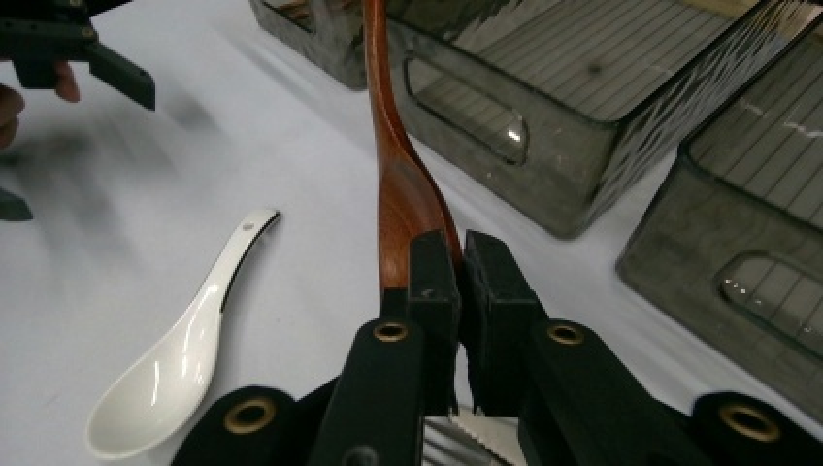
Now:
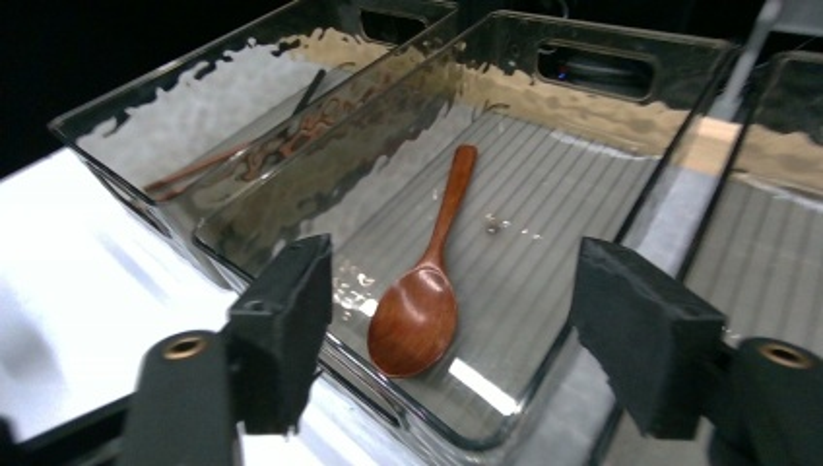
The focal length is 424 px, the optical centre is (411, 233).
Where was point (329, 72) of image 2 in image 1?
out of view
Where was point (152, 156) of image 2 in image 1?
out of view
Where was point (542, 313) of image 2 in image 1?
hidden
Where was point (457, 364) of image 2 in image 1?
hidden
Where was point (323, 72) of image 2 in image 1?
out of view
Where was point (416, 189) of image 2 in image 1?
[525, 32]
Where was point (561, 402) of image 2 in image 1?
[638, 191]
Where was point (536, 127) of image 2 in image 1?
out of view
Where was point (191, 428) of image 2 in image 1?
on the gripper
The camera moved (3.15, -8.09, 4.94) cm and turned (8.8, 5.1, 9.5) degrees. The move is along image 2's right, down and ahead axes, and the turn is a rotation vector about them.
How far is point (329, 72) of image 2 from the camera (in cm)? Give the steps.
In image 1: out of view, so can't triangulate
Estimated depth ≈ 43.5 cm
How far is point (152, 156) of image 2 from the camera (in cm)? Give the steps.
In image 1: out of view, so can't triangulate
Estimated depth ≈ 33.4 cm
